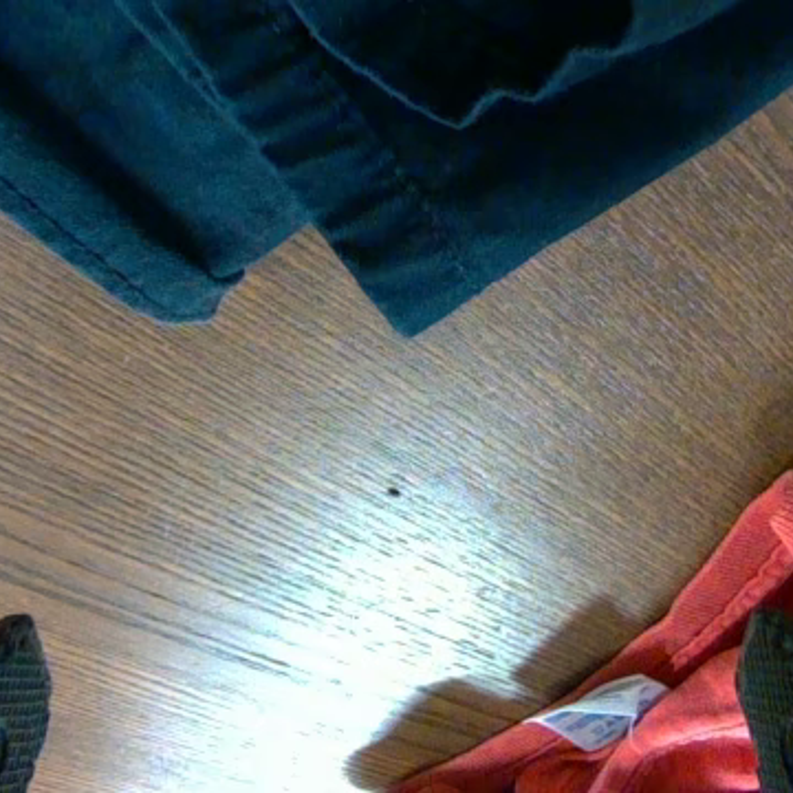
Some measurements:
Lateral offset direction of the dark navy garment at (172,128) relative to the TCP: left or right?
left

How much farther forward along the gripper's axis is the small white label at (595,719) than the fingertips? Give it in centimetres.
~7.1 cm

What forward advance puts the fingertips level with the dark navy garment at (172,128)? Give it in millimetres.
~25 mm

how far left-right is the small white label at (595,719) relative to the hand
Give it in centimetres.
5.7 cm to the right

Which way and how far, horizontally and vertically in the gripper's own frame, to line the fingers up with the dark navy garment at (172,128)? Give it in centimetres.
2.7 cm to the left and 6.3 cm up

